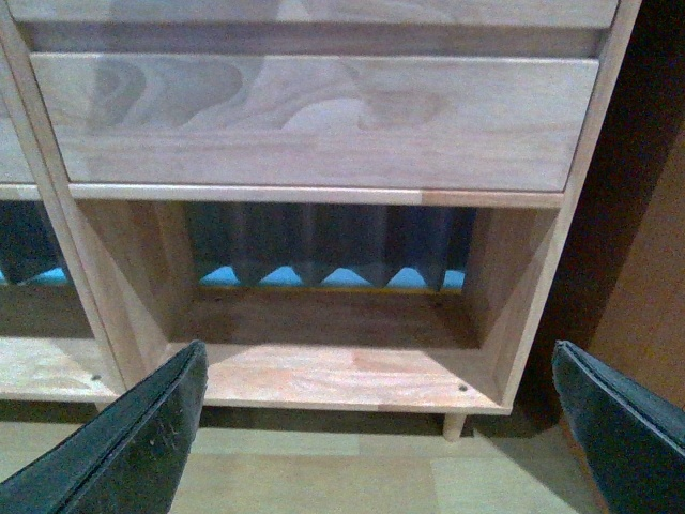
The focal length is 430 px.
Question: I'm wondering how far the spot at (169, 81) is from the spot at (393, 373). [mm] Digits only.
Answer: 513

Question: Is there a pale wood floor in view?
Answer: Yes

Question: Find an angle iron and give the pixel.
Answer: Not in the image

